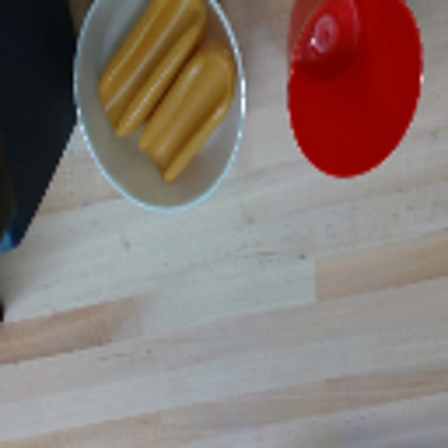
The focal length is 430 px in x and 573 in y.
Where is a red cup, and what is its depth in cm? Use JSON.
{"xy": [358, 64], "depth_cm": 30.4}
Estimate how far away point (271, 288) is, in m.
0.40
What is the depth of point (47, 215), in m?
0.37
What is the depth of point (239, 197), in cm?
36.3
